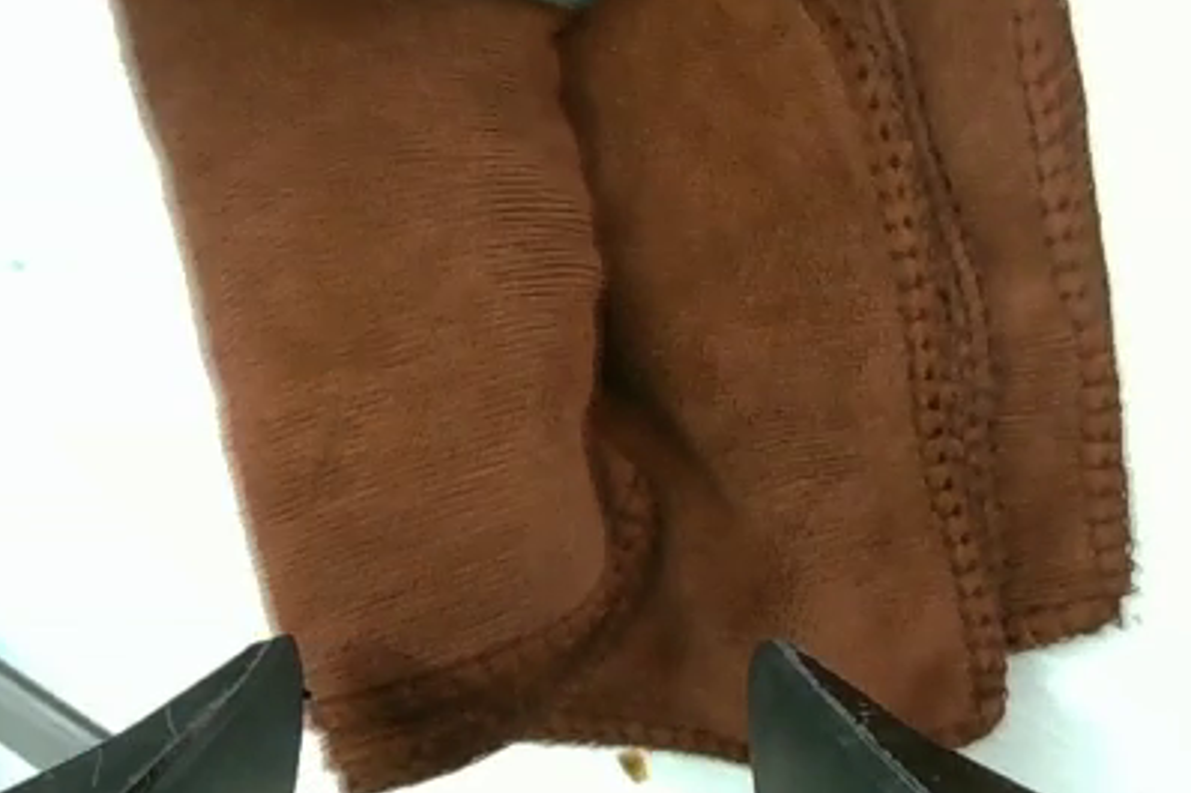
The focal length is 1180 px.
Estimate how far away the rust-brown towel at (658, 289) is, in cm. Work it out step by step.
Real size ~ 13.1 cm
Edges: (212, 371), (1092, 210)
Size in pixels = sqrt((1092 - 212)**2 + (371 - 210)**2) = 895 px
Depth = focal length * real size / size in pixels = 1180 * 13.1 / 895 = 17.3 cm
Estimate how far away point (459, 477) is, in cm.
16.6
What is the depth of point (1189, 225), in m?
0.17
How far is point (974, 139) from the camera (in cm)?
17.4
